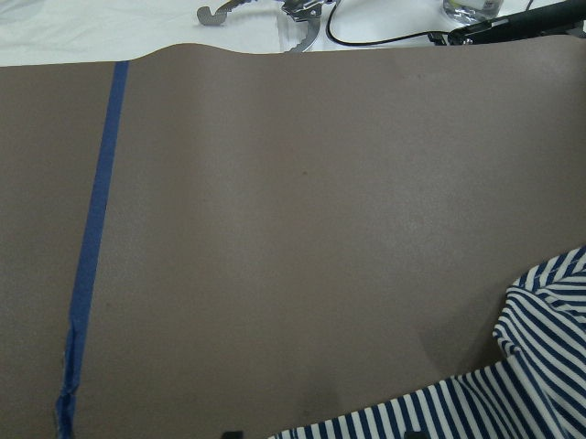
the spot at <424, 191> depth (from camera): 0.256 m
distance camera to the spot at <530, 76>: 0.315 m
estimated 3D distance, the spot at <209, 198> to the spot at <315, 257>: 0.072 m
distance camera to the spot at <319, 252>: 0.233 m
